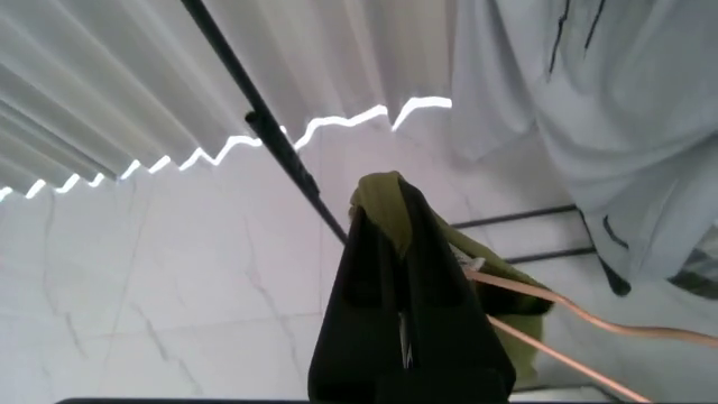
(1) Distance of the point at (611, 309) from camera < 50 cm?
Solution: nope
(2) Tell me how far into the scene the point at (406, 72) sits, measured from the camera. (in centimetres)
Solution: 130.8
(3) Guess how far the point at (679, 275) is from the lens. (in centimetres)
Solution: 88.9
